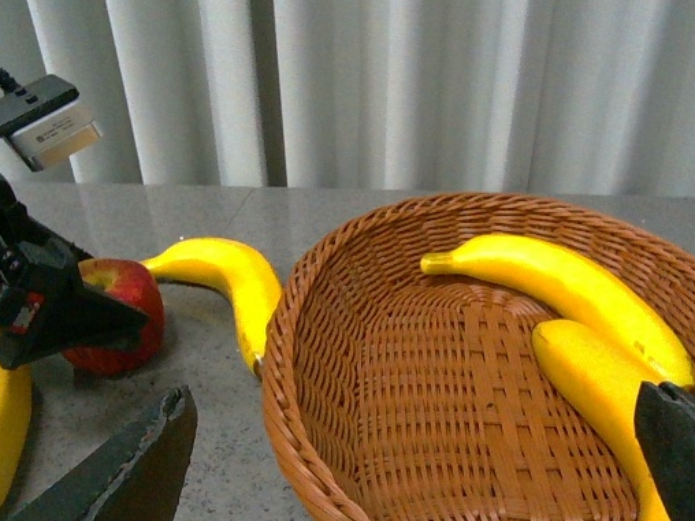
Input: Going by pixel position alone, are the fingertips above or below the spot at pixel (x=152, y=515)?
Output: above
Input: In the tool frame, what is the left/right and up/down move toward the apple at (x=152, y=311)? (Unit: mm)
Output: left by 139, then down by 125
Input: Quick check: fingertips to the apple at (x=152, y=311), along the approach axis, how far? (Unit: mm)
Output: 215
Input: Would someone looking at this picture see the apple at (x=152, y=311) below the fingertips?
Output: no
